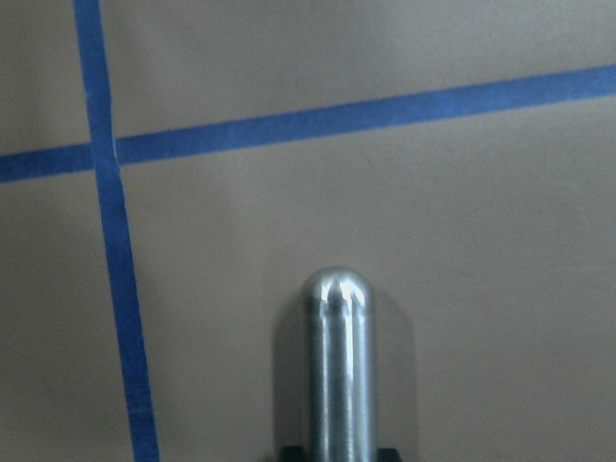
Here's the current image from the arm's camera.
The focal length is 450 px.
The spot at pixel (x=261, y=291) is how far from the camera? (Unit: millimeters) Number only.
158
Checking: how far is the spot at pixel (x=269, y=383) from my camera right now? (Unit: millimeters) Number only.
159
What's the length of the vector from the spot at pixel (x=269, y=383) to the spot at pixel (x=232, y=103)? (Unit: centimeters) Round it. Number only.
10
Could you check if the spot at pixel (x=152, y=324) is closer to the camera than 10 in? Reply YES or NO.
YES
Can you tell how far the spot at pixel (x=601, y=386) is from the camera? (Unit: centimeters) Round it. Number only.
15
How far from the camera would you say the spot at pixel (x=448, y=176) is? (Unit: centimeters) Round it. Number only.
15
